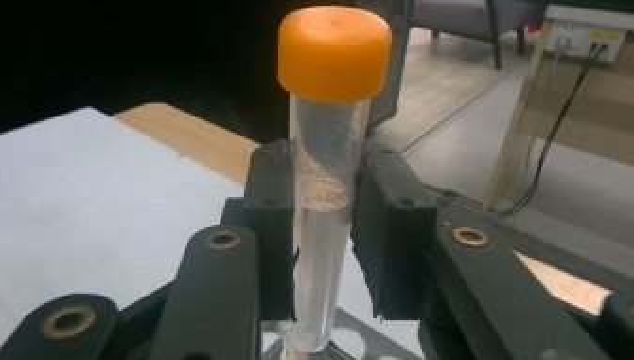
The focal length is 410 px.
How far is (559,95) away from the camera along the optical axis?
1260mm

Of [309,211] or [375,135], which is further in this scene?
[375,135]

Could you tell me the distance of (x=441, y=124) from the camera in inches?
89.46

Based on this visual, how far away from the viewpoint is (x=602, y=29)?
1137mm

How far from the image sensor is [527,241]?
1.477 m

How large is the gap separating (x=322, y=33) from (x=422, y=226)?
0.127 ft

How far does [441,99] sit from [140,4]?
1952mm

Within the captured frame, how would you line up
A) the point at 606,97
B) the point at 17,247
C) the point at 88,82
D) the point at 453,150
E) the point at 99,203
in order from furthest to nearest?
the point at 453,150 → the point at 606,97 → the point at 88,82 → the point at 99,203 → the point at 17,247

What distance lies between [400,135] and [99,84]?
146.4 cm

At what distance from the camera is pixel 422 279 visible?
0.266 ft

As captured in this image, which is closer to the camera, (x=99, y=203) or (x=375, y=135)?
(x=99, y=203)

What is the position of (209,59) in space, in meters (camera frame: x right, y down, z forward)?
(-0.378, -0.420, 1.417)

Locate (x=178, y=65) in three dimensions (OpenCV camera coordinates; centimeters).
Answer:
(-43.8, -36.3, 127.9)

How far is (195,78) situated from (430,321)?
4.781ft

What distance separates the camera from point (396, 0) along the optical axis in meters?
1.743

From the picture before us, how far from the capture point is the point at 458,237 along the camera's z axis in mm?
74

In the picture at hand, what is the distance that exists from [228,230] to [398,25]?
75.52 inches

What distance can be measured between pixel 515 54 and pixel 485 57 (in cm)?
35.4

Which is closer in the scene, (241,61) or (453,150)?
(241,61)

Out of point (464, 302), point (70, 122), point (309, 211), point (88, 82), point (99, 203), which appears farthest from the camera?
point (88, 82)

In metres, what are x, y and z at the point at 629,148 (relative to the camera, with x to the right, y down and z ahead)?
(0.883, -0.089, 1.213)

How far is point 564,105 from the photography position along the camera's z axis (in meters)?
1.242

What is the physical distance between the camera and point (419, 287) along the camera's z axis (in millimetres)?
82
